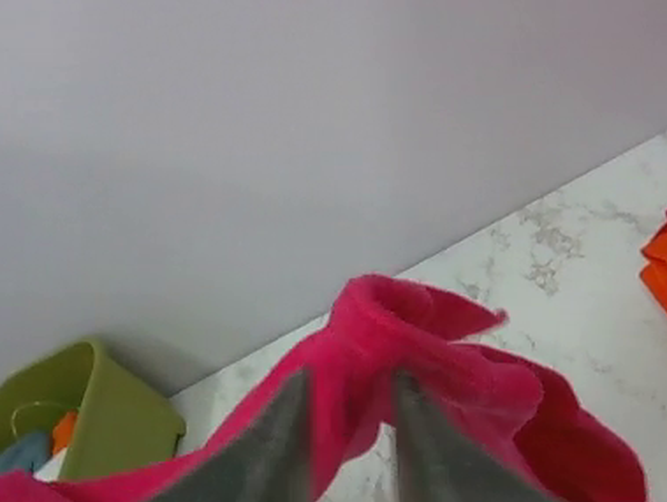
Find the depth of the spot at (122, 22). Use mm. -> 618 mm
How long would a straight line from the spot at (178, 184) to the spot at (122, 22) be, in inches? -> 7.0 in
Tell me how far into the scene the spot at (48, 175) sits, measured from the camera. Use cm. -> 72.5 cm
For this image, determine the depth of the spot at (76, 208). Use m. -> 0.757 m
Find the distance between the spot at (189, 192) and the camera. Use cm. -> 74.6 cm
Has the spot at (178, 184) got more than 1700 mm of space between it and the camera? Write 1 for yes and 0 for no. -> 0
